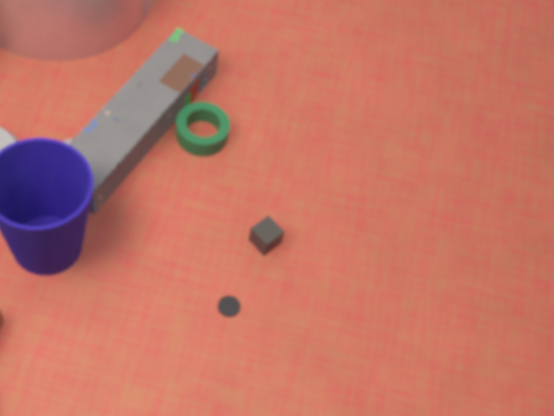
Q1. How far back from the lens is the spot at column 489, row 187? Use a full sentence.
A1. Along the camera's viewing axis, the spot at column 489, row 187 is 35.6 inches out.

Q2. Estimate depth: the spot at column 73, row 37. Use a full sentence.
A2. The depth of the spot at column 73, row 37 is 35.2 inches.

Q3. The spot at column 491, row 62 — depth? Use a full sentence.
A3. The distance from the camera to the spot at column 491, row 62 is 39.0 inches.

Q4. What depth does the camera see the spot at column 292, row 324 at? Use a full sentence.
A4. The depth of the spot at column 292, row 324 is 31.5 inches.

